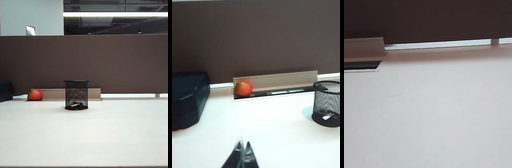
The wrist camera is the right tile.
### What's the distance from my viewpoint to the spot at (439, 114)? Report lengths in mm. Answer in JSON.
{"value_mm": 391}

### Less than 250 mm between the lens and the spot at (378, 103)? Answer in JSON.
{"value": false}

### Let me check the distance from the spot at (451, 24) to the spot at (378, 103). Report lengths in mm. Answer in JSON.
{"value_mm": 330}

### Does the camera see the spot at (417, 83) at a greater distance than the spot at (384, 19)? Answer in JSON.
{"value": false}

